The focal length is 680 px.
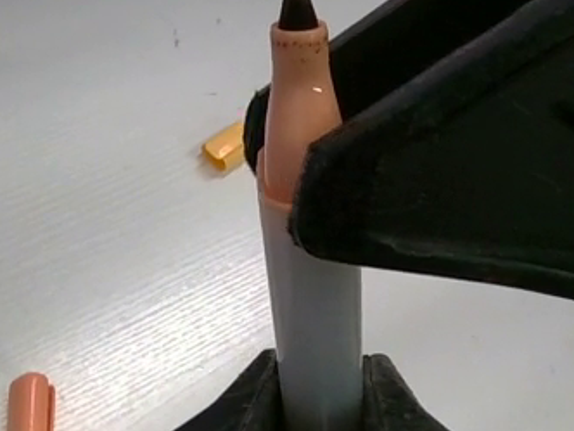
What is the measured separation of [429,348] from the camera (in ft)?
1.492

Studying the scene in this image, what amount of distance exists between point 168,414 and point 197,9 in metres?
0.326

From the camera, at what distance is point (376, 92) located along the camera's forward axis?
11.3 cm

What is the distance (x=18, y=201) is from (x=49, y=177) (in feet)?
0.084

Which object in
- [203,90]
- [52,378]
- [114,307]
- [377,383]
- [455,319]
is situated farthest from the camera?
[203,90]

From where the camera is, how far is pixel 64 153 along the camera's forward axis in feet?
1.486

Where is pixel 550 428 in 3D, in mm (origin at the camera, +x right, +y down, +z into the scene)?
(186, 149, 448)

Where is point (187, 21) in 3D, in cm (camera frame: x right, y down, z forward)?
(-7.5, -14.7, 54.9)

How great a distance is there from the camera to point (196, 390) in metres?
0.392

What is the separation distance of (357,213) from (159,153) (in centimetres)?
40.4

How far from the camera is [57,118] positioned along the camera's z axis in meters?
0.465

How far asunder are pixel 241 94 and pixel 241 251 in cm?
13.6

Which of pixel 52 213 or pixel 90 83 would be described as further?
pixel 90 83

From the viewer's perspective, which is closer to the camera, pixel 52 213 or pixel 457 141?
pixel 457 141

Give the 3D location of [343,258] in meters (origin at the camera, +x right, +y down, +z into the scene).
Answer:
(0.007, 0.006, 0.086)

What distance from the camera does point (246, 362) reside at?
41.1 cm

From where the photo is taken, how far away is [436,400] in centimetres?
43.4

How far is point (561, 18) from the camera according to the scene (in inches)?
3.13

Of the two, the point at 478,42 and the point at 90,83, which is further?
the point at 90,83

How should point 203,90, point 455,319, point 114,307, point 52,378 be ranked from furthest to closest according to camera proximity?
point 203,90
point 455,319
point 114,307
point 52,378

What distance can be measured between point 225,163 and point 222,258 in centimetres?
7.0

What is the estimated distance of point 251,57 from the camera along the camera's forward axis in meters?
0.550

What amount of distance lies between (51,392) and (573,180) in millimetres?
329
